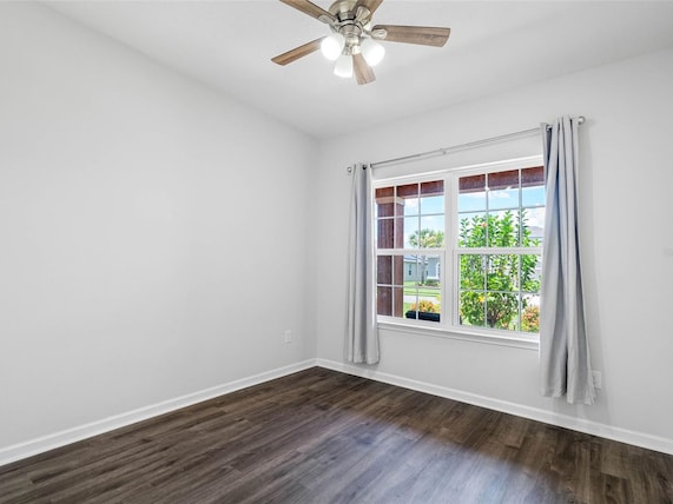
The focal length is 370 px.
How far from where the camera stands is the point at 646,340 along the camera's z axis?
8.26 feet

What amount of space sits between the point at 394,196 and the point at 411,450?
95.5 inches

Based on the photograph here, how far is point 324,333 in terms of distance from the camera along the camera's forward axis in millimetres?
4236

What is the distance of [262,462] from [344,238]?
2456 millimetres

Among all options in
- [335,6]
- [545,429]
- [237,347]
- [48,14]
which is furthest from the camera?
[237,347]

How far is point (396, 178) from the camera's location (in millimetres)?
3805

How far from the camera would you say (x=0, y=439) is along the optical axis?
2.03 metres

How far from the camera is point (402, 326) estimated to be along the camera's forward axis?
368cm

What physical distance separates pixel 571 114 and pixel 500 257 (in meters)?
1.22

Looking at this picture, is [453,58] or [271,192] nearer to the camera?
[453,58]

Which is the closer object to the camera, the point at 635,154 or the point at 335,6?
the point at 335,6

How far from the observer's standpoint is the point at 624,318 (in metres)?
2.59

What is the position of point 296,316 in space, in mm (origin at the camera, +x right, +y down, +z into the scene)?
(-449, 714, 4062)

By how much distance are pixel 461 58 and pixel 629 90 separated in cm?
119

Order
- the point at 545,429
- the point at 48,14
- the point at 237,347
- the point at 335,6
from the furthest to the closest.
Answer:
the point at 237,347 > the point at 545,429 > the point at 48,14 > the point at 335,6

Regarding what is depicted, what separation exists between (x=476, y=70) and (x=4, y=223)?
3.30 metres

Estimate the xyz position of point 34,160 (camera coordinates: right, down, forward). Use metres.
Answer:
(-1.82, -0.55, 2.17)

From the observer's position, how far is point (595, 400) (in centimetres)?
265

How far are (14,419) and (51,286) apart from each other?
30.7 inches

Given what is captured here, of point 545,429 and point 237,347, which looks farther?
point 237,347

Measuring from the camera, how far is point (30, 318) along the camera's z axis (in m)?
2.15

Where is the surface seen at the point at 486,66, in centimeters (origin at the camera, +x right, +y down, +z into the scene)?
(112, -139, 277)

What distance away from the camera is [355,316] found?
383cm
